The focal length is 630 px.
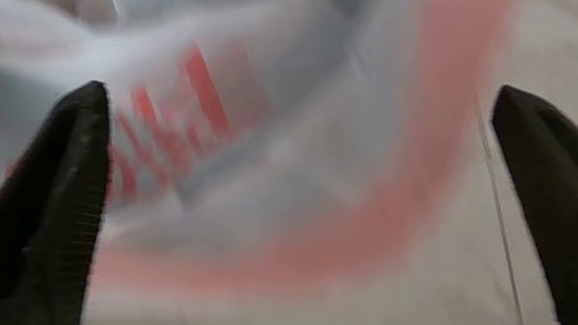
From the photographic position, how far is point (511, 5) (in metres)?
0.41

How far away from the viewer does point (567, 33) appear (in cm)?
41.3

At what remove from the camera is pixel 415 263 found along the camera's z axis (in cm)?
52.1

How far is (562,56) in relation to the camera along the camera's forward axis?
421 millimetres

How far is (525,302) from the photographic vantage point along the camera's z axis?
1.693ft

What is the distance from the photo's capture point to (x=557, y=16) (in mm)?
410

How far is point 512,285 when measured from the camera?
0.51 m
